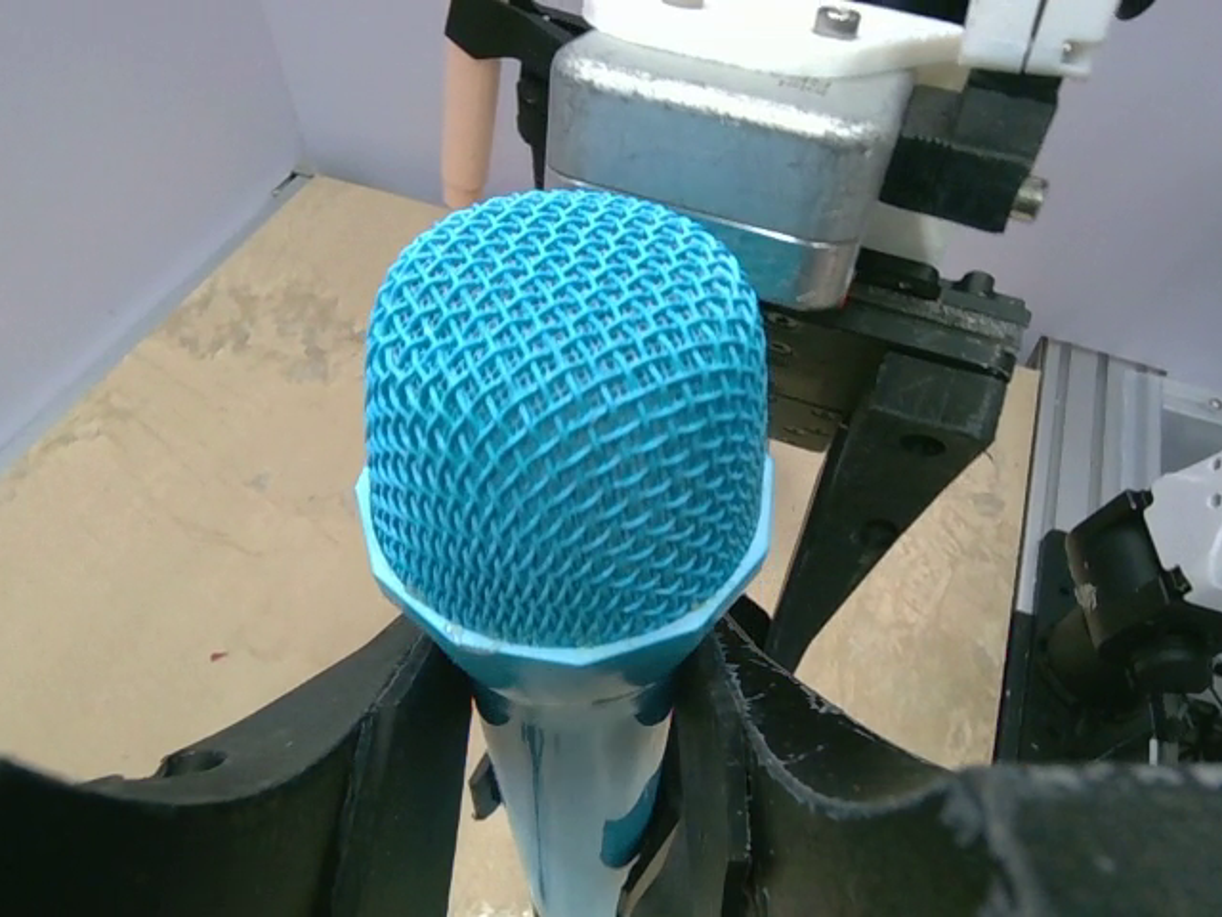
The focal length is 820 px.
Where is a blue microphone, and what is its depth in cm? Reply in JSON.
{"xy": [564, 488], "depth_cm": 7.3}
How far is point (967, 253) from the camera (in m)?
0.656
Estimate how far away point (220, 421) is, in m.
0.629
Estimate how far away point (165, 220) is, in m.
0.707
